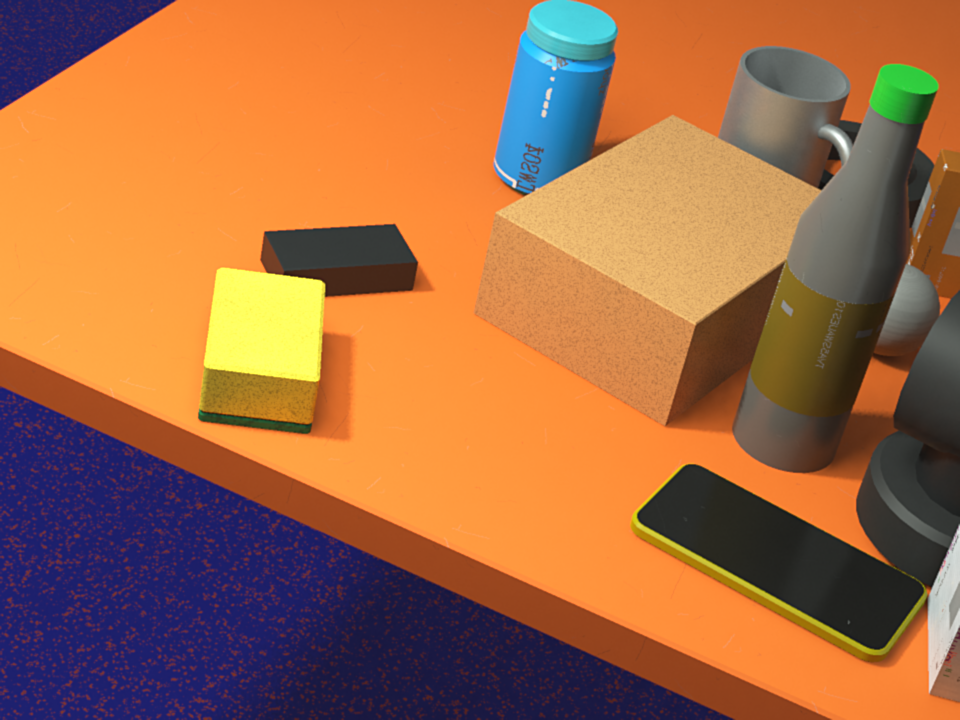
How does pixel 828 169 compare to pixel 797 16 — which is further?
pixel 797 16

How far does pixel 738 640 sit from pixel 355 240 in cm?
34.4

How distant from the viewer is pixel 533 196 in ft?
3.692

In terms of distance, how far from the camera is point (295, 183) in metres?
1.227

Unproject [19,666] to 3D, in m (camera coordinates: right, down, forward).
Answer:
(-0.463, 0.308, 1.965)

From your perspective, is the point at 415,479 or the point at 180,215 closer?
the point at 415,479

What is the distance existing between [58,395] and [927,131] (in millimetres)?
711

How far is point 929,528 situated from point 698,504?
0.119m

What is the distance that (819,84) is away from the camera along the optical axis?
1253 millimetres

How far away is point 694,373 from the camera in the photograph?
3.564 ft

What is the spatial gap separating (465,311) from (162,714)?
940 millimetres

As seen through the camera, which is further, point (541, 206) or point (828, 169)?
point (828, 169)

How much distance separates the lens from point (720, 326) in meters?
1.083

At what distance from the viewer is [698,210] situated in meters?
1.147

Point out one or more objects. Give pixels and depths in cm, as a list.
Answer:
- jar (555, 94): 121.4 cm
- box (343, 258): 112.9 cm

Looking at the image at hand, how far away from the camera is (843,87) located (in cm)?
122.9

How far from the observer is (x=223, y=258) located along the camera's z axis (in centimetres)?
114.6

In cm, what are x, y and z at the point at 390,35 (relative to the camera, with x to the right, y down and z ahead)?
(-6.5, -23.5, 141.3)
